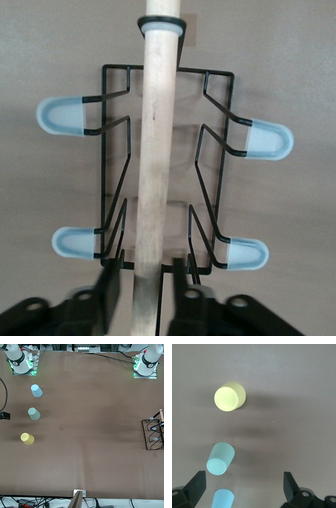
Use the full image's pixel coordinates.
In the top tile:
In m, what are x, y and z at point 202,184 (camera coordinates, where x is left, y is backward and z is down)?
(-0.038, -0.298, 0.018)

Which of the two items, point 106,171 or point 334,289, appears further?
point 334,289

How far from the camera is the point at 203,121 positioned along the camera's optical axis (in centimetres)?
28.7

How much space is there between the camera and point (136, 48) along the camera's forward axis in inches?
10.66

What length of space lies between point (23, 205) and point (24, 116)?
0.104 meters

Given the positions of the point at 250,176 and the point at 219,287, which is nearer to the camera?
the point at 250,176

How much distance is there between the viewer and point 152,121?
11.5 cm

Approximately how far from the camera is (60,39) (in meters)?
0.270

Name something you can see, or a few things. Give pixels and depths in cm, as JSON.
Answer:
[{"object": "grey-tipped pegs", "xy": [61, 115], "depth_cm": 13.5}, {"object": "light wooden rod", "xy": [154, 139], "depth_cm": 11.7}]

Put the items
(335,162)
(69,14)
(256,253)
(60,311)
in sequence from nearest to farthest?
(60,311) < (256,253) < (69,14) < (335,162)

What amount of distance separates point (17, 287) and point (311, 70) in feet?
1.403

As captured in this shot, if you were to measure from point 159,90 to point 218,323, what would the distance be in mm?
96

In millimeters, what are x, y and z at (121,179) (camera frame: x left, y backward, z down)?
(53, -301, 12)

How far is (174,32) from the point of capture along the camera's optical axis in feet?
0.345

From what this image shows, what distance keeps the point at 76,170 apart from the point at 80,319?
8.86 inches

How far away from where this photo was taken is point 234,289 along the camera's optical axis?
335mm

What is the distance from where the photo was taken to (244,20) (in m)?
0.263

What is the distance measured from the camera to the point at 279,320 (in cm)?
9.8
